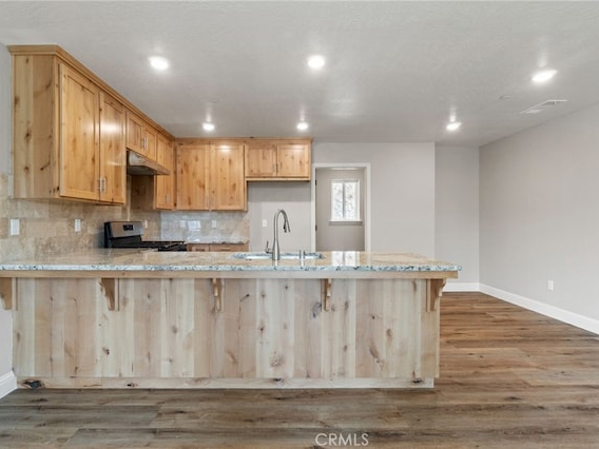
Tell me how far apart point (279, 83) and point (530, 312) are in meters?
4.29

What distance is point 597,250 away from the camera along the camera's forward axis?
12.3ft

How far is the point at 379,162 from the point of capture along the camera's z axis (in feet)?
17.4

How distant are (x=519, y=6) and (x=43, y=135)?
3135mm

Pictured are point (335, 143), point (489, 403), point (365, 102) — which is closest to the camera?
point (489, 403)

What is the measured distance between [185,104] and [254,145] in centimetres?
154

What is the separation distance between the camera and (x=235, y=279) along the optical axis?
2.39 metres

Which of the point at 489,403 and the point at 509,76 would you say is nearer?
the point at 489,403

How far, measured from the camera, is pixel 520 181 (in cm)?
490

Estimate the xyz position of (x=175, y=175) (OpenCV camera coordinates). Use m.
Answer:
(-1.82, -0.72, 4.87)

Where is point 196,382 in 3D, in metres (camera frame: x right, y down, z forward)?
(-0.75, 1.14, 2.41)

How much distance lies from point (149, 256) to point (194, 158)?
2.70m

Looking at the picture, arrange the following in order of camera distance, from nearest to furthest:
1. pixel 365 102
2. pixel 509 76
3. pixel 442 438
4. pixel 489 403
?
pixel 442 438 → pixel 489 403 → pixel 509 76 → pixel 365 102

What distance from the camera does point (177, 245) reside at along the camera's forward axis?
4.21m

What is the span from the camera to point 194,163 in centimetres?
488

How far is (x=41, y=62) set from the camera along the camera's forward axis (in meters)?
2.32

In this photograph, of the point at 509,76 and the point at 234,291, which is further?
the point at 509,76

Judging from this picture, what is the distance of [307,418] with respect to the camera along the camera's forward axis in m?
2.07

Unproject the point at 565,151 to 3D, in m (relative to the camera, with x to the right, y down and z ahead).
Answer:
(3.14, -0.87, 4.15)

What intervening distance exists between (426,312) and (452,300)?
3.12 metres

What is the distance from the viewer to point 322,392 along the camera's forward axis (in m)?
2.38

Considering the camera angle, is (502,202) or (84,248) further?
(502,202)

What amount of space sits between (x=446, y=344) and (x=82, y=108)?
3.88 m
